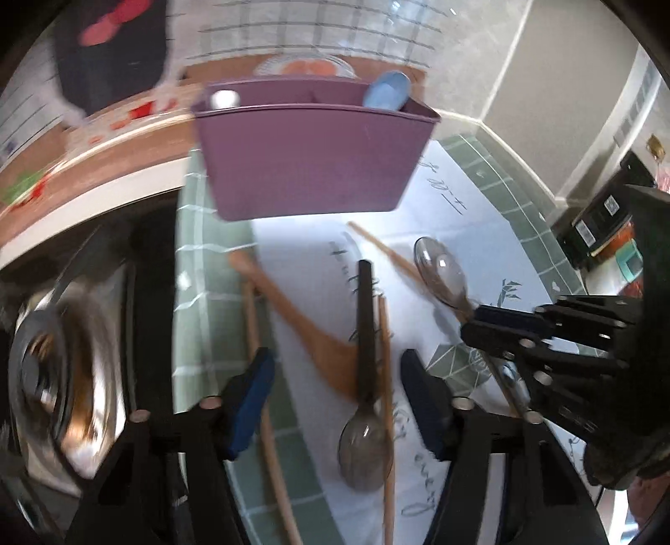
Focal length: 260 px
point (429,265) z distance from camera	16 cm
point (539,252) depth	26 cm
point (246,105) camera distance	18 cm
